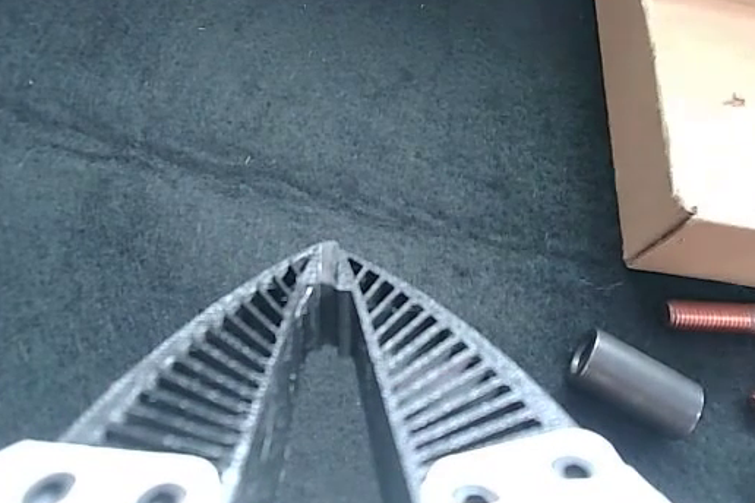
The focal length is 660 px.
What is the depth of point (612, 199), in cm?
21.4
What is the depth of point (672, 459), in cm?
17.7
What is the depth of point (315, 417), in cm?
16.0
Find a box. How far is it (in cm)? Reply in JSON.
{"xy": [733, 110], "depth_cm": 25.2}
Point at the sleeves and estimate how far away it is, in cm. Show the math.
Pixel: (637, 380)
Opposite edges: (623, 411), (652, 358)
Span in the image = √((652 - 623)² + (411 - 358)²) = 60 px
Real span ≈ 1.5 cm
Distance from the camera = focal length × real span / span in the image = 660 × 1.5 / 60 = 16.5 cm
